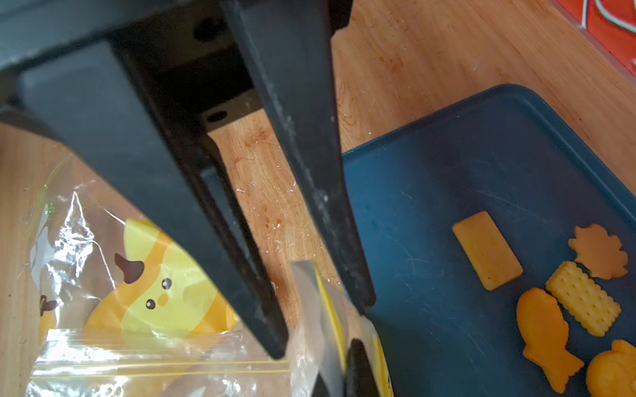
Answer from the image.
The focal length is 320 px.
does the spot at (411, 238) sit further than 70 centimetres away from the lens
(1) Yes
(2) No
2
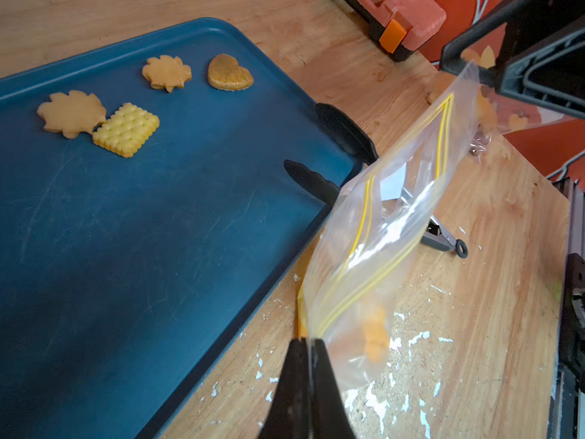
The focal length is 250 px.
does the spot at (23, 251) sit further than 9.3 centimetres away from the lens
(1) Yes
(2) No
1
